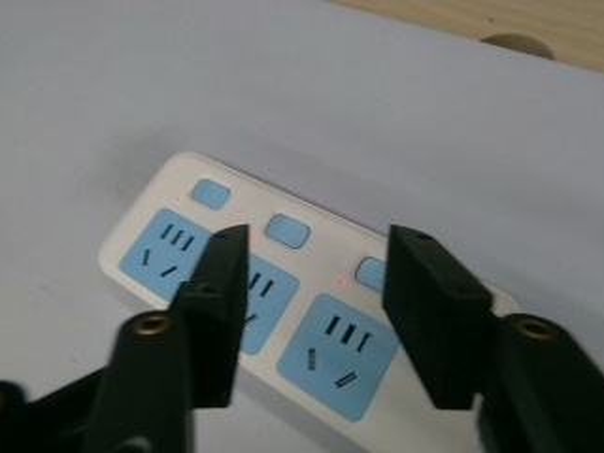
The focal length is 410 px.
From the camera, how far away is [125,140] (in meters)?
0.244

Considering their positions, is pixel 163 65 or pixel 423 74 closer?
pixel 423 74

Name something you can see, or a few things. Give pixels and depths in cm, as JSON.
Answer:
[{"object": "strip", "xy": [331, 348], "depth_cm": 14.7}]

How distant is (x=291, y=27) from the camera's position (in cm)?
26.2

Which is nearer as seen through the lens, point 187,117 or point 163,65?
point 187,117

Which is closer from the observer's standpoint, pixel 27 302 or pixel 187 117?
pixel 27 302

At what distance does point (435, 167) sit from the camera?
205 mm

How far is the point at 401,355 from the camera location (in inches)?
5.59

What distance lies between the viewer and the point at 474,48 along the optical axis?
0.763 feet

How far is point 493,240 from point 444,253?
11.1 centimetres

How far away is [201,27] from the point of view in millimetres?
277

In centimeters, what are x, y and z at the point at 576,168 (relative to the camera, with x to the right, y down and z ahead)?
(12.6, -2.7, 19.5)

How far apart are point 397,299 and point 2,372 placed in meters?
0.202

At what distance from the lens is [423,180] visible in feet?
0.666

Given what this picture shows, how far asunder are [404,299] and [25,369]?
194mm

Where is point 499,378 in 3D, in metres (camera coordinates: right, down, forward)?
(0.032, 0.025, 0.068)

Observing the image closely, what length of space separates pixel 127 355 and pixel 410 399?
104 mm

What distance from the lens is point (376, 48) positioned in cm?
24.4
